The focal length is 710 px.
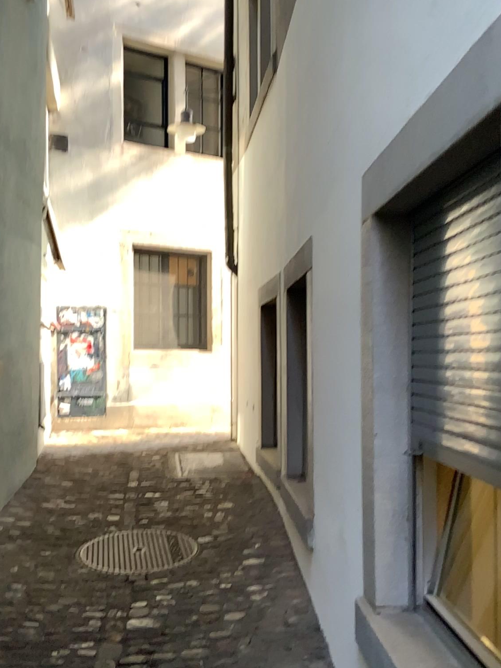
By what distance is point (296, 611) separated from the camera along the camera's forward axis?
313 centimetres

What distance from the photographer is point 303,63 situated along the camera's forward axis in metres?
3.76

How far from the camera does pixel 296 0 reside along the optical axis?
13.1 ft

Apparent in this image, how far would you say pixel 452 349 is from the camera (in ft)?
5.50

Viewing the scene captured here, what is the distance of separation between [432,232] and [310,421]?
1.84 m

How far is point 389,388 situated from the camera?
6.86ft

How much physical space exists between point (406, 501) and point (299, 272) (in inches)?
80.8

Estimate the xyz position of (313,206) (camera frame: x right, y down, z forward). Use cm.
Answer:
(29, -60, 335)

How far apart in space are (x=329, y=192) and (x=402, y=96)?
3.25ft

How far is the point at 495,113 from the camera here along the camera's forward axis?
1.21 m

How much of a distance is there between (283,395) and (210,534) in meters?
0.96

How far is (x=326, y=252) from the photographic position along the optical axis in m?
2.79

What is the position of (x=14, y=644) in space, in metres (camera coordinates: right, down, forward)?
(-0.95, 1.25, 2.78)

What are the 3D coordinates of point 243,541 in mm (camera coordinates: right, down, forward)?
(-40, 1221, 4121)

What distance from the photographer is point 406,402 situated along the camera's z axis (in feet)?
6.80

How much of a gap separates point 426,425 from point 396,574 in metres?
0.48

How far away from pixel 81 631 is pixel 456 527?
1688mm

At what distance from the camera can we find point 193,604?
3.23 meters
